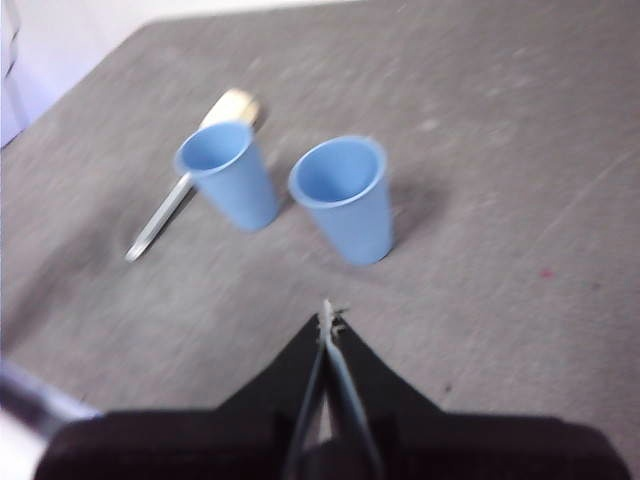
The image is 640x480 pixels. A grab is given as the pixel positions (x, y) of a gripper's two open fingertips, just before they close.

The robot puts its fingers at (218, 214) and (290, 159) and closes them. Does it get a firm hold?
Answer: No

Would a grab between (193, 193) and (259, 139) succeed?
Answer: Yes

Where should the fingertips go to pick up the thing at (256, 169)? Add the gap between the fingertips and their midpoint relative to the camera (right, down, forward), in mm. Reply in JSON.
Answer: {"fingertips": [[189, 187], [263, 142]], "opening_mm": 90, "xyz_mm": [-106, -77, 472]}

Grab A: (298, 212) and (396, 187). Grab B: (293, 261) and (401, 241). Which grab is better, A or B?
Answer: A

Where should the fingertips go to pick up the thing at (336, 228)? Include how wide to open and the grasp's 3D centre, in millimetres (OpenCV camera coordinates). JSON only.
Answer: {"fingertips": [[299, 212], [392, 174]], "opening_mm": 90, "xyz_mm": [16, -40, 402]}

